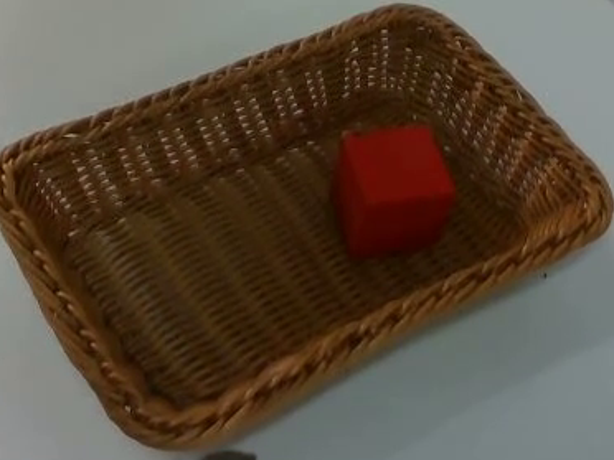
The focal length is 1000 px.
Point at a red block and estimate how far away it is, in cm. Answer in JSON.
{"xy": [393, 187], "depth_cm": 51.6}
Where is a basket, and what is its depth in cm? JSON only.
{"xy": [165, 220], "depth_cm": 55.9}
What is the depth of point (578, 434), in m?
0.521
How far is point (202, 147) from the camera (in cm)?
56.9
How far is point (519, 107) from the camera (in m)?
0.565
